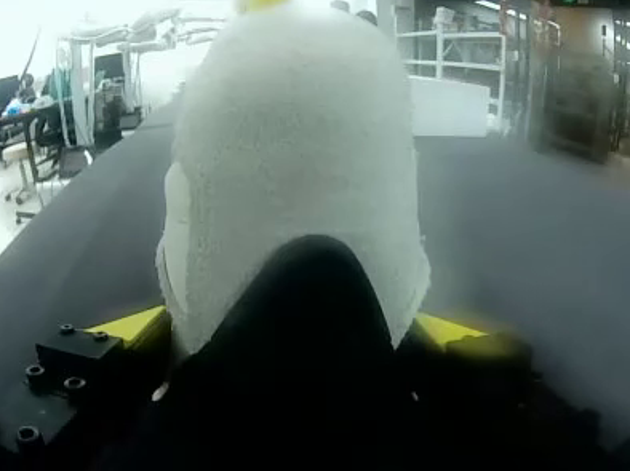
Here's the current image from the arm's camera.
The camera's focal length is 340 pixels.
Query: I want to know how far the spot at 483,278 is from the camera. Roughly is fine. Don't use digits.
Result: eighteen centimetres
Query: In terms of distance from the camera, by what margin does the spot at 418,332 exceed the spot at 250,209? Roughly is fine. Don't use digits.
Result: two centimetres
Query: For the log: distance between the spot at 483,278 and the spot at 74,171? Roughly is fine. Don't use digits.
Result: two hundred ten centimetres
